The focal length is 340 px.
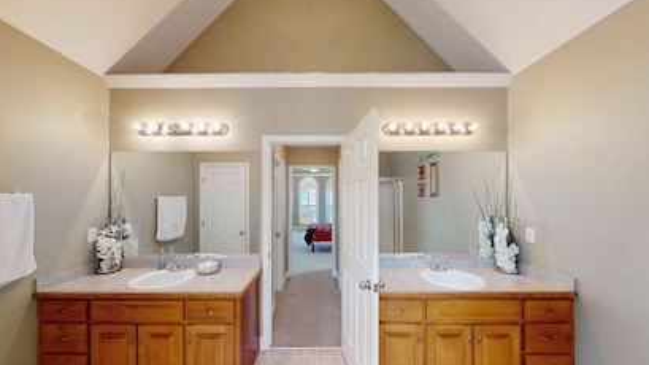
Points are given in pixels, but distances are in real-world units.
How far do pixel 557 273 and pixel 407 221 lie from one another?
1.28 meters

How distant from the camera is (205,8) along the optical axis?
330cm

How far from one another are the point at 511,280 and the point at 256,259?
229cm

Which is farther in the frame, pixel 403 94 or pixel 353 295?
pixel 403 94

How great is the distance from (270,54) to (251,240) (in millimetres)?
1920

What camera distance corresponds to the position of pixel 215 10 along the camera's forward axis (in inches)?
135

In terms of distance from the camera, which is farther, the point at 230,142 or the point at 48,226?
the point at 230,142

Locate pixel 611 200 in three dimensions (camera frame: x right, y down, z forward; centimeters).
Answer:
(185, 13, 226)

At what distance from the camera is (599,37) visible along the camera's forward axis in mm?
2374

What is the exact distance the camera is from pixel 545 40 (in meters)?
2.72

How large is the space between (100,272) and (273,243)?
1.71 meters

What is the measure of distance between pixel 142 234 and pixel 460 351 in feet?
9.81

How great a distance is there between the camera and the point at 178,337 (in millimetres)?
2465

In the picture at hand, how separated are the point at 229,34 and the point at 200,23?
29 centimetres

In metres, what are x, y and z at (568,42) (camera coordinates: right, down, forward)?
(1.79, -1.02, 2.61)

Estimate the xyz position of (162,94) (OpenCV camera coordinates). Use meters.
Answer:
(-1.59, -0.85, 3.32)

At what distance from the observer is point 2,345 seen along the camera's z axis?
2173 mm

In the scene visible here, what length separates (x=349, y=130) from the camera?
131 inches

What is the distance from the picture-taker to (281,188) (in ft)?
14.4

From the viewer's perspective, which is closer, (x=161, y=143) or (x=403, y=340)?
(x=403, y=340)

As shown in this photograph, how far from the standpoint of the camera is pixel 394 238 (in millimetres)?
3350
